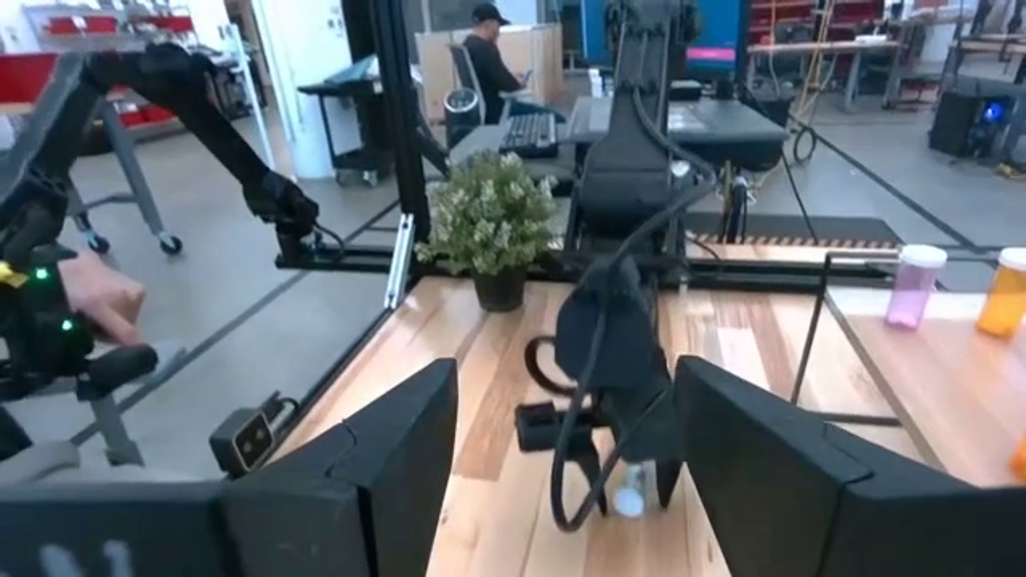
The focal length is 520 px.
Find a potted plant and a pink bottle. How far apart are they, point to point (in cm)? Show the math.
Potted plant: at (492, 207), depth ≈ 64.2 cm
Pink bottle: at (920, 258), depth ≈ 37.3 cm
Difference across the image ≈ 33.4 cm
Depth difference = 64.2 - 37.3 = 26.9 cm
Straight-line distance = √(difference across the image² + depth difference²) = √(33.4² + 26.9²) = 42.9 cm
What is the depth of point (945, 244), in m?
2.803
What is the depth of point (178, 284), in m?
3.012
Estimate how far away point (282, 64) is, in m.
4.175
